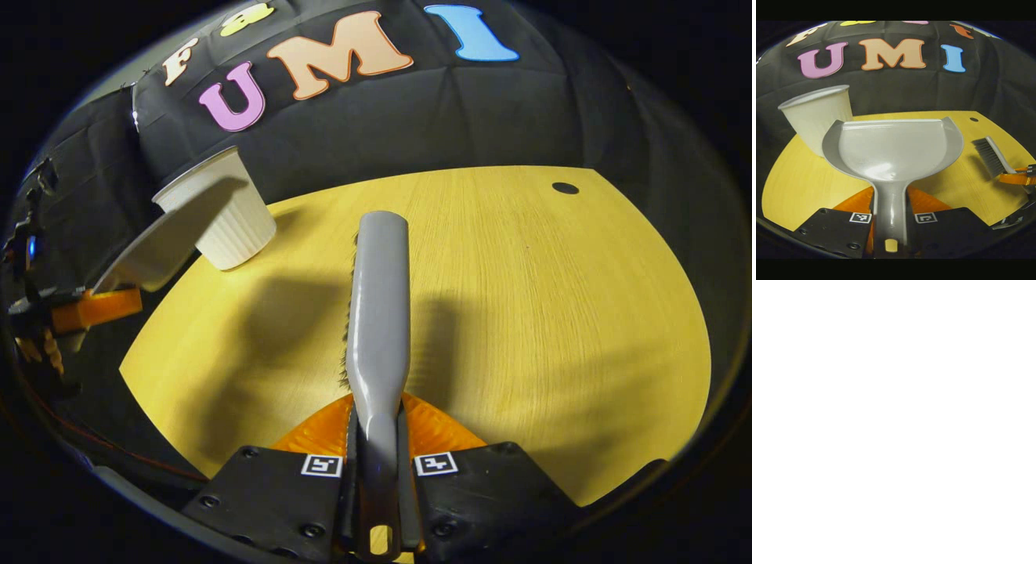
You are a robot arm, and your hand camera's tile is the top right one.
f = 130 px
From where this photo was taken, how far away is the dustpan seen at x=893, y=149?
18.5 cm

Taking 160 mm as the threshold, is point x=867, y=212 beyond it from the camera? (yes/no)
no

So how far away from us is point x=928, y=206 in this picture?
8.8 cm

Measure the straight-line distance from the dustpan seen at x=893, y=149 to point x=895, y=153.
0.7 cm

